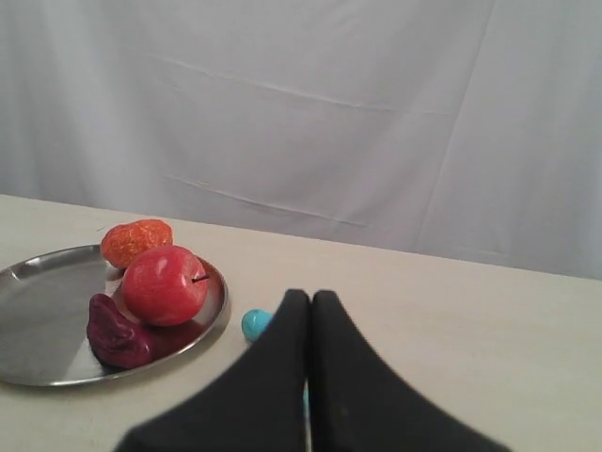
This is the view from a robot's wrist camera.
### Please report the distance between the lens and the surface at (598, 72). In mm, please.
936mm

### Along the viewing direction, how far away is the surface at (205, 92) in mm?
1048mm

### Identify the one closer to the camera: the surface at (73, 114) or the surface at (143, 432).
The surface at (143, 432)

